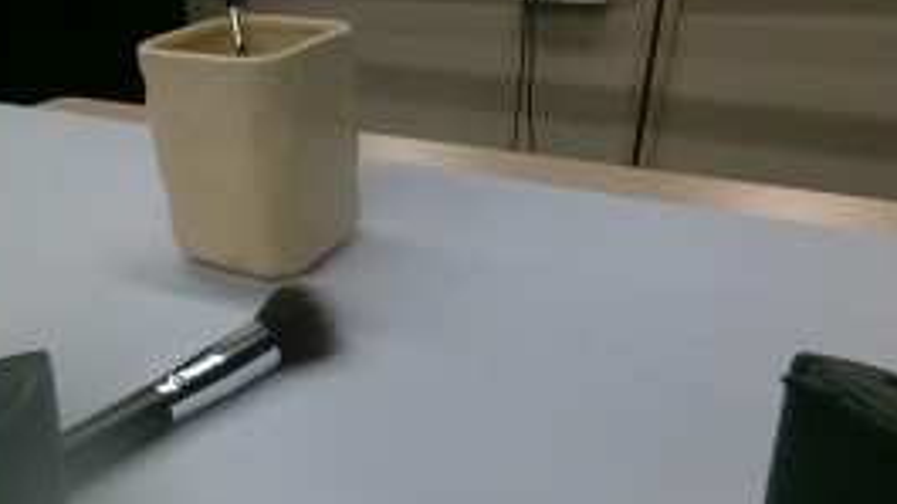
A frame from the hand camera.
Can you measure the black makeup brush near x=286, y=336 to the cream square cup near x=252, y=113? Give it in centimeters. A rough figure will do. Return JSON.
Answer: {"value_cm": 10}
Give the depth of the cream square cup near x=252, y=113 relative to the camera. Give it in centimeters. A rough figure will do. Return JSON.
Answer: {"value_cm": 31}
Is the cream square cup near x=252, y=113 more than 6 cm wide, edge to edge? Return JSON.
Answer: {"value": true}
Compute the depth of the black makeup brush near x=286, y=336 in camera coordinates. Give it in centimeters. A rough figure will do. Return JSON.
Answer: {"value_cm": 29}
